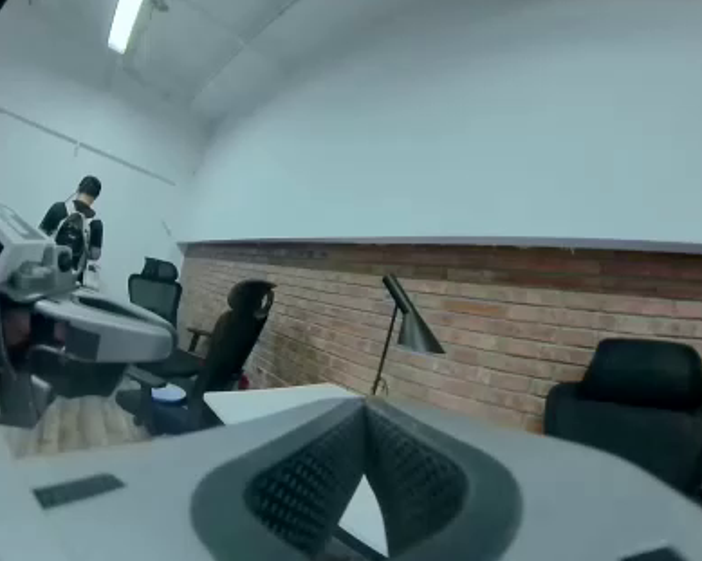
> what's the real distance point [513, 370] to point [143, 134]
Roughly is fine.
about 432 cm
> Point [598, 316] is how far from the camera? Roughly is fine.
about 66 cm
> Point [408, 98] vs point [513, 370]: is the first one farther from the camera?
yep
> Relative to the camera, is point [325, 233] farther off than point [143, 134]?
nope
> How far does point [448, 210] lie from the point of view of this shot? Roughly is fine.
about 92 cm
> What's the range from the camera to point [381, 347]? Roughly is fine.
about 114 cm
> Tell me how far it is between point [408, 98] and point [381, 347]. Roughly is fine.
about 117 cm
